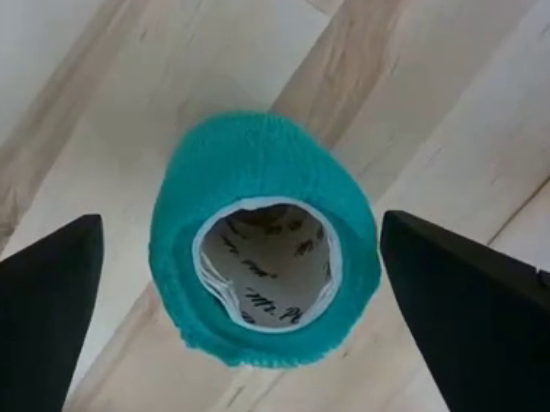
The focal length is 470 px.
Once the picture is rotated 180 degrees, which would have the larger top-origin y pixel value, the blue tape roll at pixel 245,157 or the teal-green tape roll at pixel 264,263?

the blue tape roll

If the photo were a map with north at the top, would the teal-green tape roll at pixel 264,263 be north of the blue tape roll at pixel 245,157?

no

